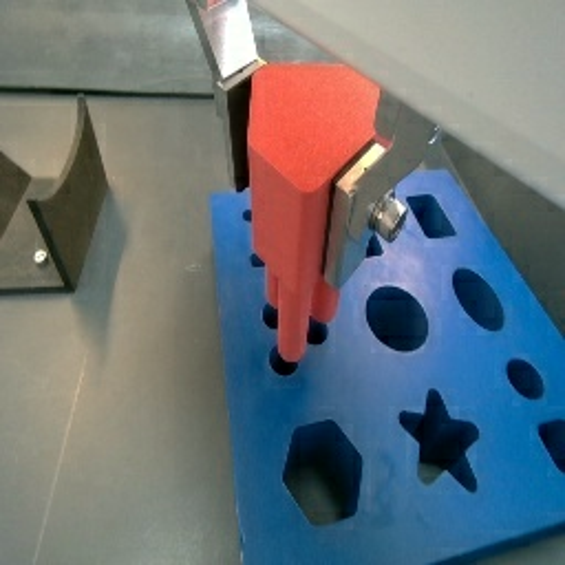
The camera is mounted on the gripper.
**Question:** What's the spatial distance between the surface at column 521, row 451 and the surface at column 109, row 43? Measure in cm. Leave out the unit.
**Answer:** 55.9

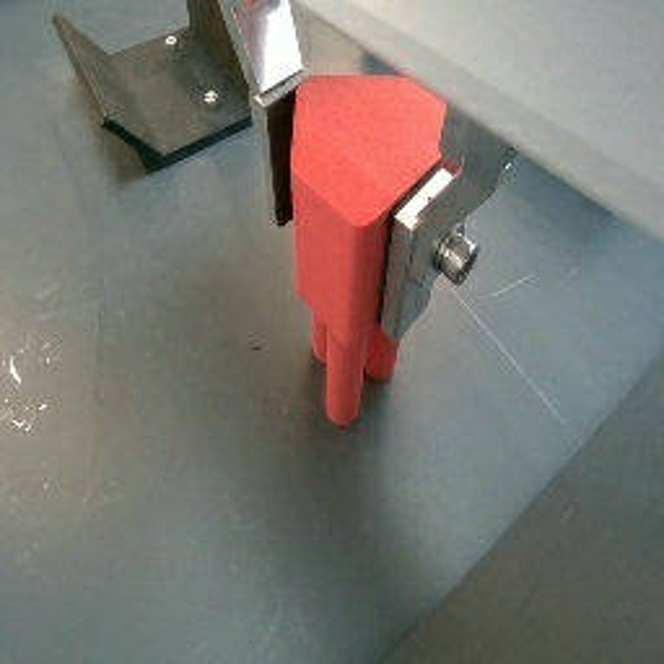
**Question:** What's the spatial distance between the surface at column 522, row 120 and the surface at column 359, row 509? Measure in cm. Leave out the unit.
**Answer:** 13.3

